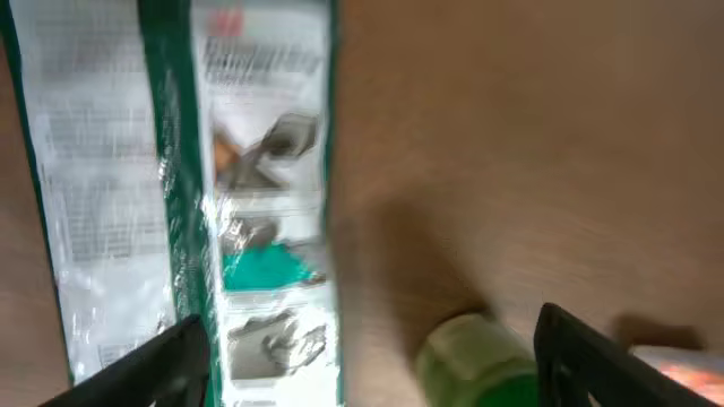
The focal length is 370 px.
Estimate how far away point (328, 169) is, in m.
0.20
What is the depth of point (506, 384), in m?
0.17
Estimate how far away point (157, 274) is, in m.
0.17
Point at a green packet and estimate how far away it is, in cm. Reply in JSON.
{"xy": [174, 103], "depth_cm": 16.2}
